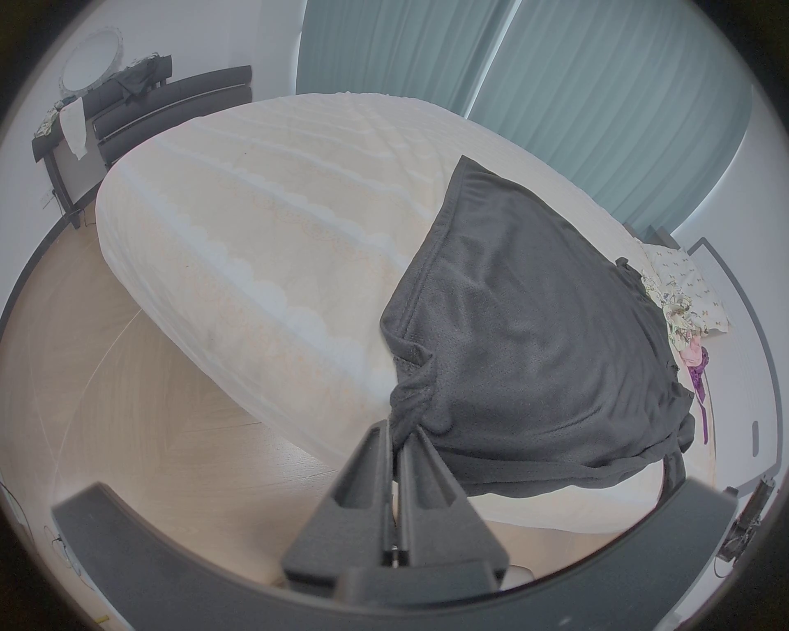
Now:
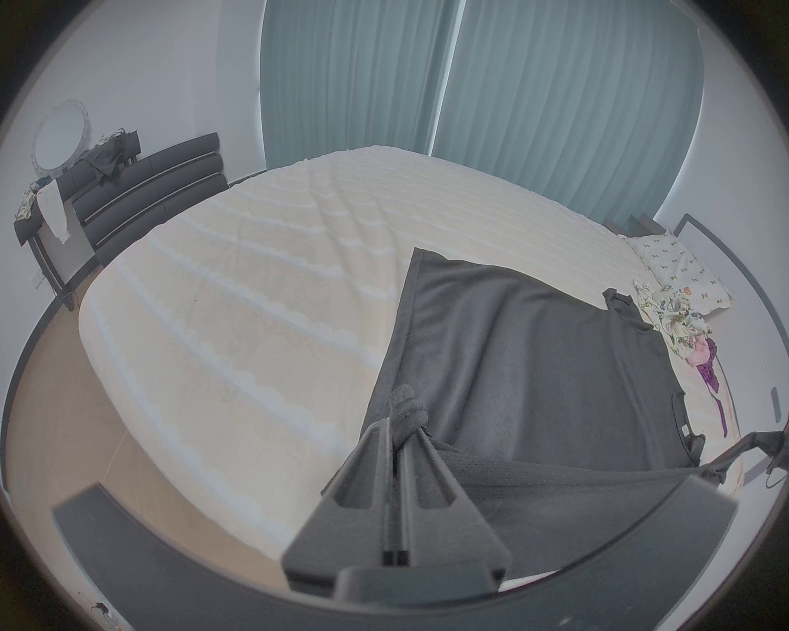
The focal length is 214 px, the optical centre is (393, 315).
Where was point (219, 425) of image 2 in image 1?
[258, 227]
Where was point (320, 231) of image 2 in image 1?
[369, 133]
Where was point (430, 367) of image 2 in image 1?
[474, 227]
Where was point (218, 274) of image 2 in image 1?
[269, 142]
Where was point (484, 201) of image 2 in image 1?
[516, 161]
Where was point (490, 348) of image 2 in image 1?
[523, 237]
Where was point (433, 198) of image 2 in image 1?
[470, 143]
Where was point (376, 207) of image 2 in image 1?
[419, 133]
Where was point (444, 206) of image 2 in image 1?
[480, 150]
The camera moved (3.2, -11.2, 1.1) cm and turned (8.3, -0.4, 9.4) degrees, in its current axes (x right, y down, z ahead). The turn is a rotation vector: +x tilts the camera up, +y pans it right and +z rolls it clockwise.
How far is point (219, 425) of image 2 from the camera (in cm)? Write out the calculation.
In image 1: (258, 227)
Lens distortion: too large to triangulate
Estimated depth ≈ 12.6 cm
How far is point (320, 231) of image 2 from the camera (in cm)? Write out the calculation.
In image 1: (369, 133)
Lens distortion: too large to triangulate
Estimated depth ≈ 31.3 cm
